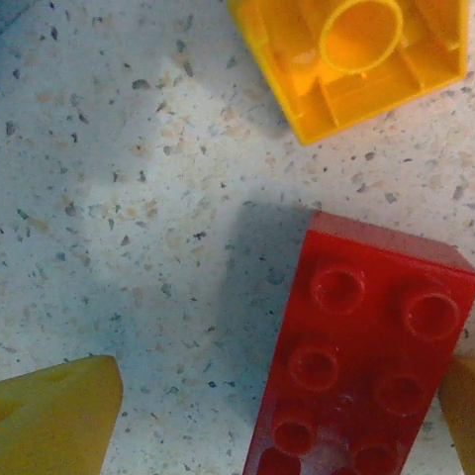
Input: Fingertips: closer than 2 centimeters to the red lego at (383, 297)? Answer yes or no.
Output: no
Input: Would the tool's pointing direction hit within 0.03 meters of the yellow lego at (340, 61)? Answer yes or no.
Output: no
